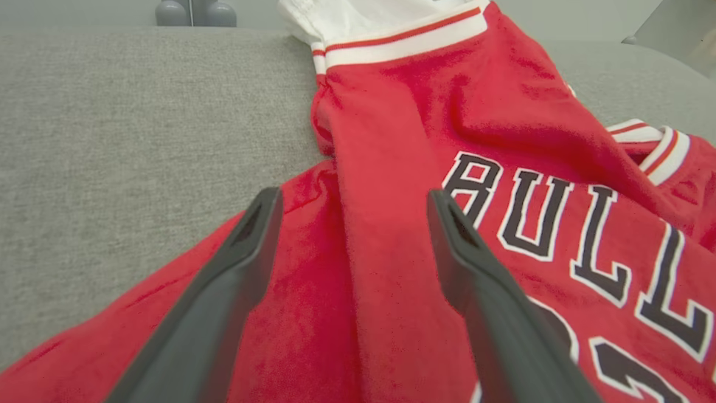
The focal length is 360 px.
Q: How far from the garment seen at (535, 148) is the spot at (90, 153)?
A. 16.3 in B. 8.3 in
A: B. 8.3 in
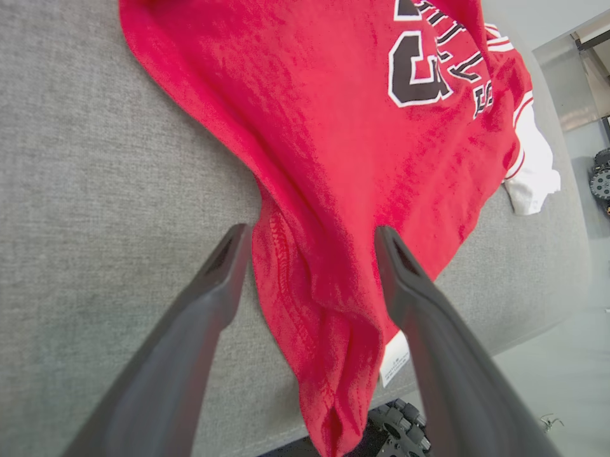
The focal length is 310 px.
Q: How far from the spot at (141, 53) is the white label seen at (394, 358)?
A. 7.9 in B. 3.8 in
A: A. 7.9 in
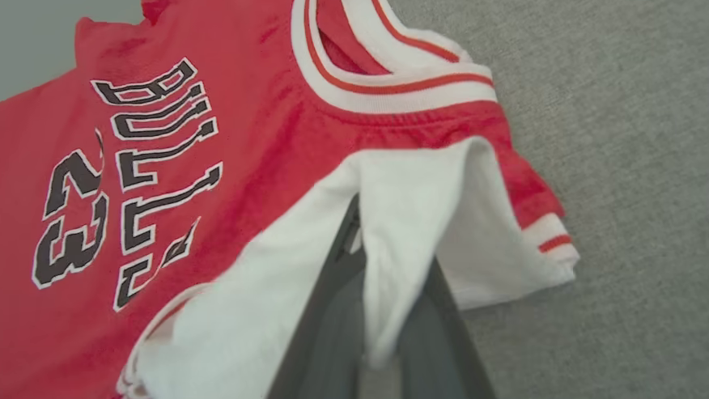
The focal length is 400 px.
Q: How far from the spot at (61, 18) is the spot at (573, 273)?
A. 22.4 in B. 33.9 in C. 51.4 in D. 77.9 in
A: B. 33.9 in
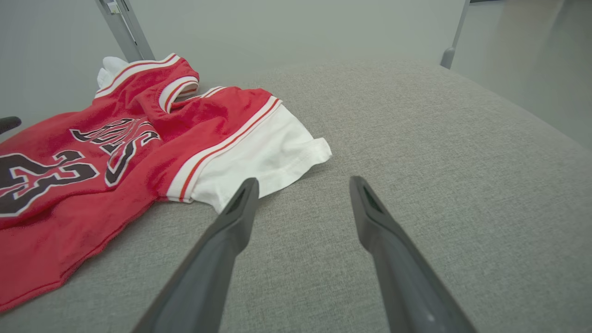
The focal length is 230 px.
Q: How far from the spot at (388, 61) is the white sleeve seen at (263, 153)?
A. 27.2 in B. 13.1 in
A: B. 13.1 in
